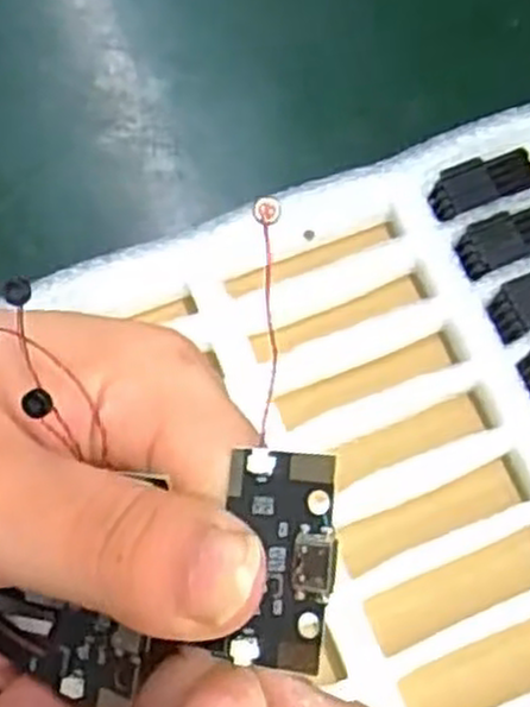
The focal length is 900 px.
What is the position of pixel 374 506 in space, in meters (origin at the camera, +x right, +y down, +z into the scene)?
(0.036, 0.050, 0.295)

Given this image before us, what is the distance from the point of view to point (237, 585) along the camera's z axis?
0.464ft

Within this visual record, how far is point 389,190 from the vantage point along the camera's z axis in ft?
1.07

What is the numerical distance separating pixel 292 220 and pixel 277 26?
152 mm

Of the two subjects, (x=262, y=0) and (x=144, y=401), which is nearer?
(x=144, y=401)

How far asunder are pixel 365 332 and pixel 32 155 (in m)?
0.19

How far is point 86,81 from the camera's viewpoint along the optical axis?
1.343 ft

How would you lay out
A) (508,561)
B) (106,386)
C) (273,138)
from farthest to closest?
1. (273,138)
2. (508,561)
3. (106,386)

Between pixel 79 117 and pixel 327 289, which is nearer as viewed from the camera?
pixel 327 289

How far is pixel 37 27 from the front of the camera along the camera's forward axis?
42.5 cm

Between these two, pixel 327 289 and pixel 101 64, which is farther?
pixel 101 64

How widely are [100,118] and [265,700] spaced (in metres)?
0.31

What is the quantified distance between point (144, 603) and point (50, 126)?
309 millimetres

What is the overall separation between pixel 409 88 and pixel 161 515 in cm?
31.9

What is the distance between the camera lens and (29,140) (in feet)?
1.34

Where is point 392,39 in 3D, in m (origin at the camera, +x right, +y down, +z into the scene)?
(0.060, -0.148, 0.425)

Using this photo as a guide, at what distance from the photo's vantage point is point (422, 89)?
418mm

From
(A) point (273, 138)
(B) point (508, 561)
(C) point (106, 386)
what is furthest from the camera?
(A) point (273, 138)

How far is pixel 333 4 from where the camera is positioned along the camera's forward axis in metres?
0.43

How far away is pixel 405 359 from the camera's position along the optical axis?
0.32 metres

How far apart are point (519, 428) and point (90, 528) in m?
0.18

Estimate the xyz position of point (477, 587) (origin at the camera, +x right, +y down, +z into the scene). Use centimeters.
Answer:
(6.9, 7.6, 29.1)

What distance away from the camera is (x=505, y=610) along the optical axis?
274mm
